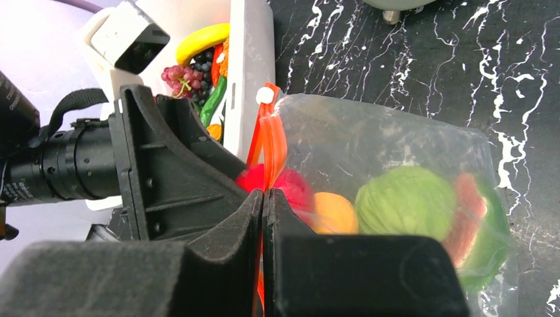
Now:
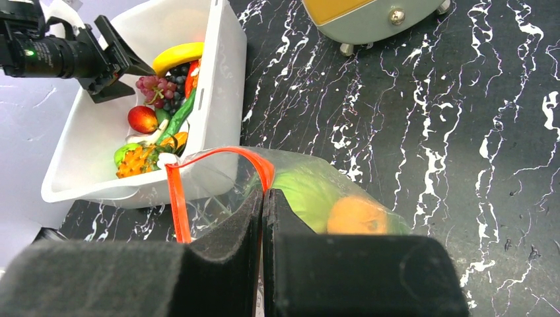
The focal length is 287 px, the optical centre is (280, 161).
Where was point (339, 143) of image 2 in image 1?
[389, 130]
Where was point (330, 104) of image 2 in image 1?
[375, 83]
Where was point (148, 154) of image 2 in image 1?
hidden
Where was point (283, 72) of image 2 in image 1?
[317, 50]
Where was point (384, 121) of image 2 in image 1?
[443, 101]
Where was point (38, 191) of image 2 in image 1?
hidden
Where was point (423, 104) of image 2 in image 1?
[493, 77]
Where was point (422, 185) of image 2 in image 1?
[496, 178]
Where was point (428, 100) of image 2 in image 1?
[499, 72]
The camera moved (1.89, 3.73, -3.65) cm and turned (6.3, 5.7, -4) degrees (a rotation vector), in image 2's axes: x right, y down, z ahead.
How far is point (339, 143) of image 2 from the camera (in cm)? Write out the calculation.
Same point in image 1: (389, 130)
Lens distortion: small
With the camera's turn undone = (389, 130) rotated by (-6.3, -5.7, 4) degrees = (358, 169)
Shift in y = 169 − 143 = 26 px
Pixels from centre = 169 − 161 = 8 px
Depth = (focal length × move down − pixels from centre × move ahead) ÷ shift = (287 × 3.73 − 8 × (-3.65)) ÷ 26 = (1070.51 − (-29.2)) ÷ 26 = 1099.71 ÷ 26 = 42.3 cm
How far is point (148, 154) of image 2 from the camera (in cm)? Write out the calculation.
Same point in image 1: hidden, so can't triangulate
Depth by eye ≈ 46.1 cm
